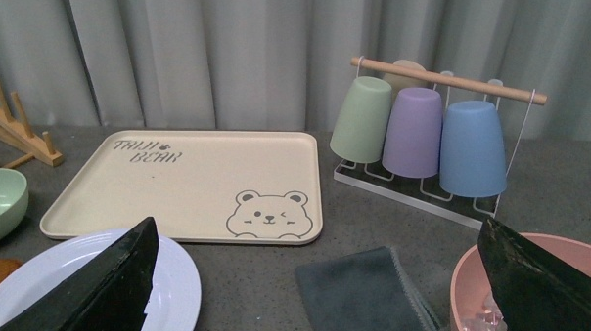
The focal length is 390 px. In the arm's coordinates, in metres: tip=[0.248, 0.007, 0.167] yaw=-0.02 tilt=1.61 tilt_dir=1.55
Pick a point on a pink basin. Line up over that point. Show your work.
Pink basin: at (483, 320)
Going straight down, the gripper lands: below the picture
Error right in the picture ≈ 0.177 m
Error up in the picture ≈ 0.162 m
Picture right, in the arm's axes = (cos(yaw), sin(yaw)) = (cos(-0.02), sin(-0.02)) = (1.000, -0.020)
Picture up, in the arm's axes = (-sin(yaw), cos(yaw)) = (0.020, 1.000)
Move = error right · picture right + error up · picture up = 0.177 · (1.000, -0.020) + 0.162 · (0.020, 1.000) = (0.180, 0.158) m
Target = tip + move = (0.248, 0.007) + (0.180, 0.158) = (0.428, 0.165) m
Distance to move = √(0.180² + 0.158²) = 0.240 m
Already lined up (within 0.02 m)? 0.240 ≥ 0.02, so no
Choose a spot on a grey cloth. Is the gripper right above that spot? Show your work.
Grey cloth: at (366, 306)
Going straight down, the gripper lands: below the picture
Error right in the picture ≈ 0.077 m
Error up in the picture ≈ 0.201 m
Picture right, in the arm's axes = (cos(yaw), sin(yaw)) = (cos(-0.02), sin(-0.02)) = (1.000, -0.020)
Picture up, in the arm's axes = (-sin(yaw), cos(yaw)) = (0.020, 1.000)
Move = error right · picture right + error up · picture up = 0.077 · (1.000, -0.020) + 0.201 · (0.020, 1.000) = (0.081, 0.199) m
Target = tip + move = (0.248, 0.007) + (0.081, 0.199) = (0.329, 0.206) m
Distance to move = √(0.081² + 0.199²) = 0.215 m
Lined up (within 0.02 m)? 0.215 ≥ 0.02, so no
